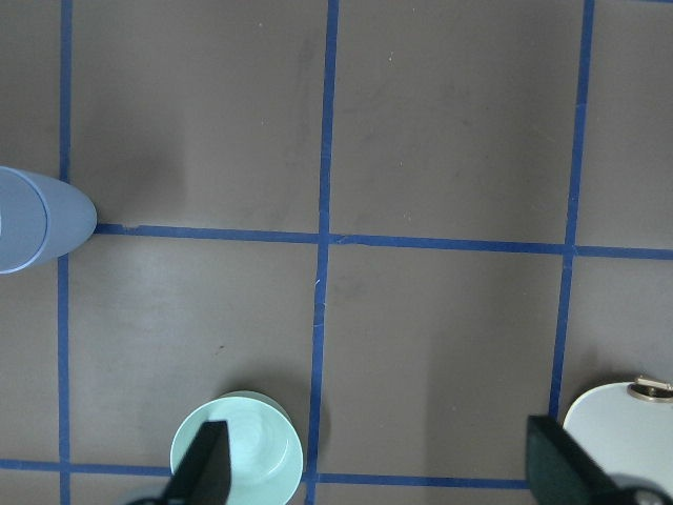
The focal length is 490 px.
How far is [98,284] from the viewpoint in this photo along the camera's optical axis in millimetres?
459

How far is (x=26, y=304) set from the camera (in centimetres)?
45.6

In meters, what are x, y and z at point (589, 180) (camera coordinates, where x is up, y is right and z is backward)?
(0.070, 0.237, -0.460)

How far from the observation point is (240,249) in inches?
18.12

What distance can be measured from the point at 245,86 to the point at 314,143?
0.08 meters

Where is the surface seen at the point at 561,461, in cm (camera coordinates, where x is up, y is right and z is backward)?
(-5.2, 5.6, -12.3)

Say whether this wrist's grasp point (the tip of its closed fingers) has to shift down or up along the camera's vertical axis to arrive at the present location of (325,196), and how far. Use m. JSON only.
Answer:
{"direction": "up", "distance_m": 0.112}

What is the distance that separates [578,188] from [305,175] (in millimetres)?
258

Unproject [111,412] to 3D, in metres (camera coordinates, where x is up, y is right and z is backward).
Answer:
(-0.151, -0.215, -0.464)

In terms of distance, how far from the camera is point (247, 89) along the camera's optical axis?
446mm

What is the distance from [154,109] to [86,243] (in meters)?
0.14

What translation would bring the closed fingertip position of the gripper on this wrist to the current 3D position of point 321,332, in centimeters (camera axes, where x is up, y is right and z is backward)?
(-1.8, -2.8, -31.0)

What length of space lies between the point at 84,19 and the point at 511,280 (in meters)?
0.46

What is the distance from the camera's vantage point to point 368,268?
1.524ft

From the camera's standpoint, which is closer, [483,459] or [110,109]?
[110,109]

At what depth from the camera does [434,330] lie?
0.47 metres

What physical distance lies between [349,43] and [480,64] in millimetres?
121

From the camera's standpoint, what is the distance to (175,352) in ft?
1.53

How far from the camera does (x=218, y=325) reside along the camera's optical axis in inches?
18.37

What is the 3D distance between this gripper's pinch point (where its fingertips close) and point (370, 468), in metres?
0.36

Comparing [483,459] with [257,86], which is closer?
[257,86]

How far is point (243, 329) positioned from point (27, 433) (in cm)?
22.8

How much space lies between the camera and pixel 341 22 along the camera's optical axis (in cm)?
44.2

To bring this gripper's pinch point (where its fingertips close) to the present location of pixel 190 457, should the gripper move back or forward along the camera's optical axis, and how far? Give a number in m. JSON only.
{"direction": "back", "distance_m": 0.037}

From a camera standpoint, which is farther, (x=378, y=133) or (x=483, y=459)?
(x=483, y=459)
